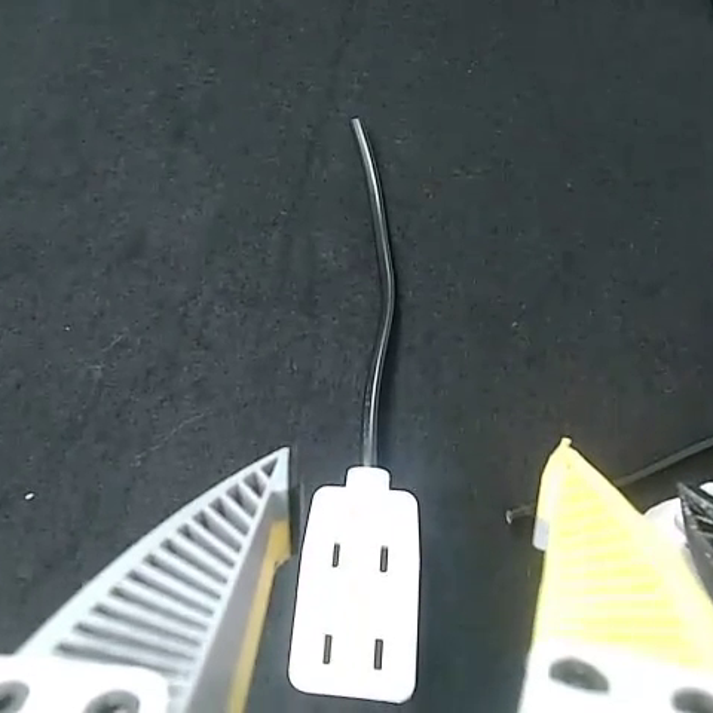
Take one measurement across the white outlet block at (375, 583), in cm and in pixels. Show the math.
Physical size ≈ 2.9 cm
Opposite edges: (299, 576), (418, 588)
Apparent size = √((418 - 299)² + (588 - 576)²) = 120 px
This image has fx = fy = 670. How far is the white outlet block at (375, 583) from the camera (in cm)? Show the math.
Depth = focal length · physical size / apparent size = 670 · 2.9 / 120 = 16.2 cm
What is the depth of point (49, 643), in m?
0.079
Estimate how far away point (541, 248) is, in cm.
22.1
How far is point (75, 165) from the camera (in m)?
0.242
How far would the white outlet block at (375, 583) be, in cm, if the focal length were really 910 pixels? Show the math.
Depth = focal length · physical size / apparent size = 910 · 2.9 / 120 = 22.0 cm
